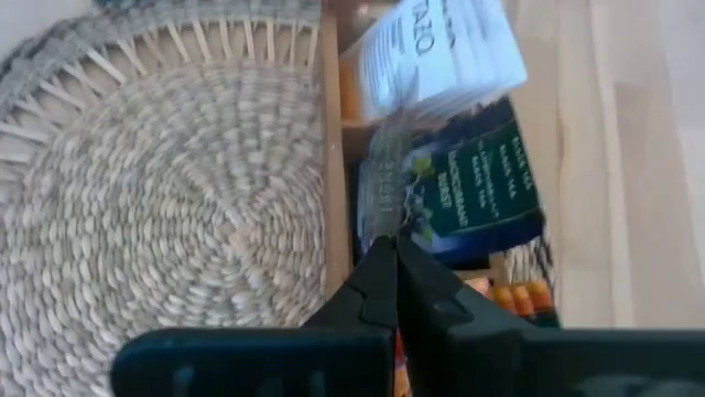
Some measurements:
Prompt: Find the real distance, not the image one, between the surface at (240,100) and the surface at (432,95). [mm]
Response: 132

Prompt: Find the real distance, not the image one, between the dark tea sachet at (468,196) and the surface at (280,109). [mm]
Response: 137

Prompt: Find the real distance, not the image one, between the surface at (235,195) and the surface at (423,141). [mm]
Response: 112

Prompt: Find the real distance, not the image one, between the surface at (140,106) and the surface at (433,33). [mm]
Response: 179

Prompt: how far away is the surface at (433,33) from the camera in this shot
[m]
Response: 0.157

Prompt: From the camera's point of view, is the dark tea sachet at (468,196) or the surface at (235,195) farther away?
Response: surface at (235,195)

